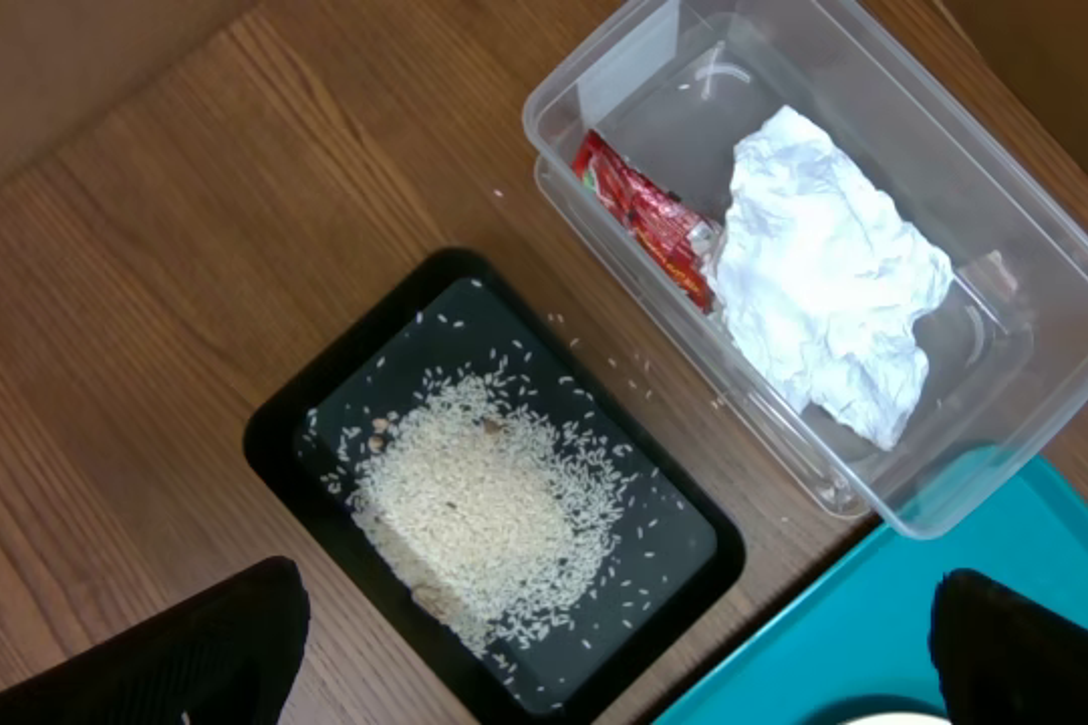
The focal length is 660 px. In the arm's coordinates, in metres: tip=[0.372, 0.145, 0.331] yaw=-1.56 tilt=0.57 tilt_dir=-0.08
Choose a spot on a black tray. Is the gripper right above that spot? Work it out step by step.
Black tray: at (359, 383)
Where the gripper would land: (590, 474)
Offset right in the image ≈ -0.152 m
Offset up in the image ≈ 0.057 m
Image right, in the arm's axes = (cos(yaw), sin(yaw)) = (cos(-1.56), sin(-1.56)) = (0.011, -1.000)
Image up, in the arm's axes = (-sin(yaw), cos(yaw)) = (1.000, 0.011)
Move = offset right × image right + offset up × image up = -0.152 × (0.011, -1.000) + 0.057 × (1.000, 0.011) = (0.055, 0.153) m
Target = tip + move = (0.372, 0.145) + (0.055, 0.153) = (0.427, 0.298) m
Length of the move = √(0.055² + 0.153²) = 0.163 m
Lined up (within 0.02 m)? 0.163 ≥ 0.02, so no
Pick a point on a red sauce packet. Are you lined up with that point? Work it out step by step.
Red sauce packet: at (653, 218)
Where the gripper would land: (590, 474)
Offset right in the image ≈ 0.038 m
Offset up in the image ≈ 0.167 m
Image right, in the arm's axes = (cos(yaw), sin(yaw)) = (cos(-1.56), sin(-1.56)) = (0.011, -1.000)
Image up, in the arm's axes = (-sin(yaw), cos(yaw)) = (1.000, 0.011)
Move = offset right × image right + offset up × image up = 0.038 × (0.011, -1.000) + 0.167 × (1.000, 0.011) = (0.167, -0.036) m
Target = tip + move = (0.372, 0.145) + (0.167, -0.036) = (0.539, 0.109) m
Length of the move = √(0.167² + (-0.036)²) = 0.171 m
Lined up (within 0.02 m)? 0.171 ≥ 0.02, so no
